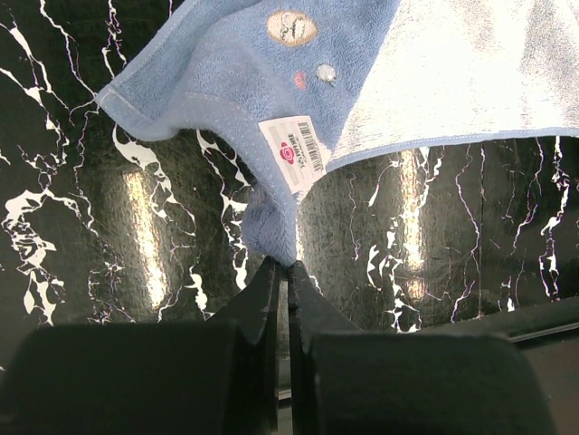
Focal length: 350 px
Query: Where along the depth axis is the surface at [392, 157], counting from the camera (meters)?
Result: The surface at [392, 157] sits about 0.277 m away.
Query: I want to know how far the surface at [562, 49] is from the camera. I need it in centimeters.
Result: The surface at [562, 49] sits about 27.8 cm away.
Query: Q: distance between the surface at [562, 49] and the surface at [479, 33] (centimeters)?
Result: Estimated: 7.5 cm.
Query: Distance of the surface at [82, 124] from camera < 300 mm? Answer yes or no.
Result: Yes
